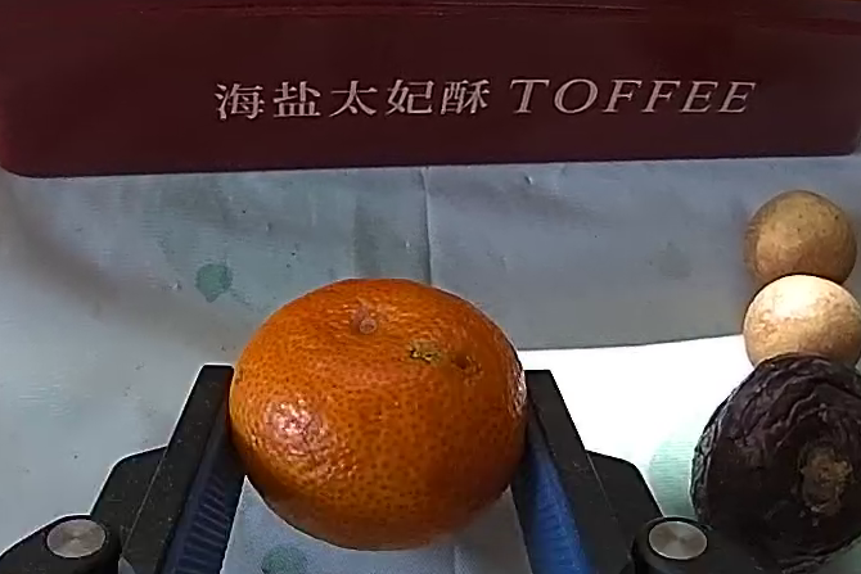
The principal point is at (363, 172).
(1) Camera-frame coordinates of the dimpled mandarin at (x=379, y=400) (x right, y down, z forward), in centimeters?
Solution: (0.1, 2.7, 9.5)
